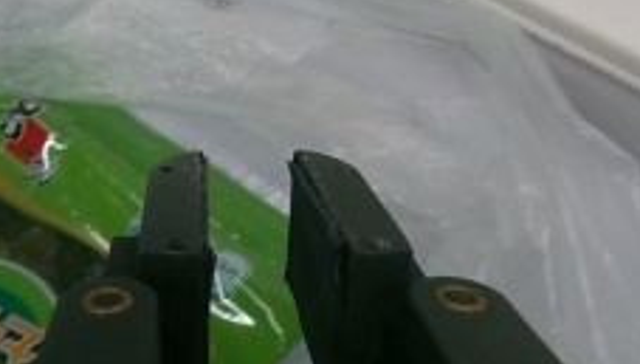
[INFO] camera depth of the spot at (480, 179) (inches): 6
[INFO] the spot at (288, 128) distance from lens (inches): 6
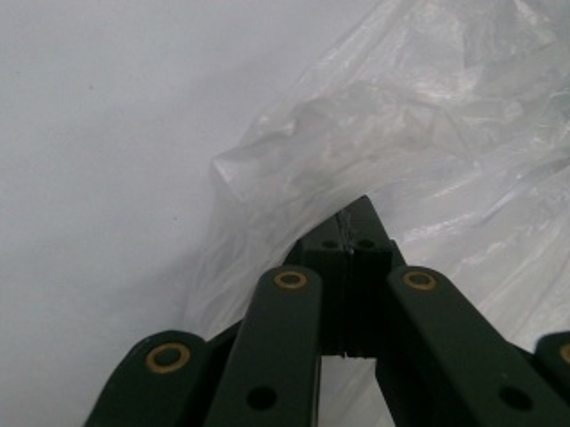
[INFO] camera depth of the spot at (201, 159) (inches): 4
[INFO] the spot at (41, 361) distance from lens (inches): 3
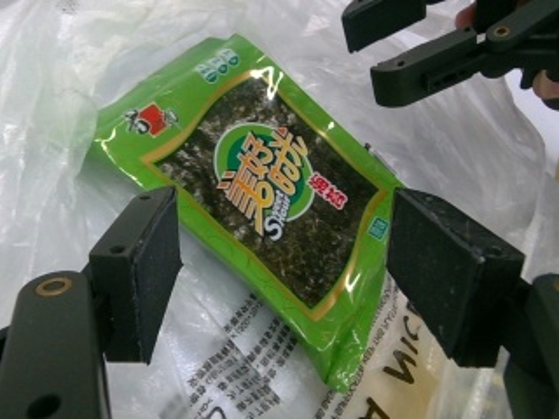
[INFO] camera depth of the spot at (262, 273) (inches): 6
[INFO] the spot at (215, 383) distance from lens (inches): 6
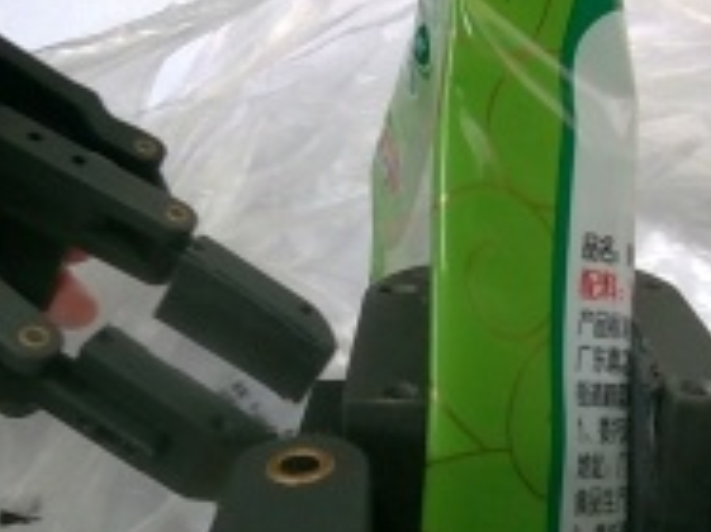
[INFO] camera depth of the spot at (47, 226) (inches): 8
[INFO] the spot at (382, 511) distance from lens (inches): 3
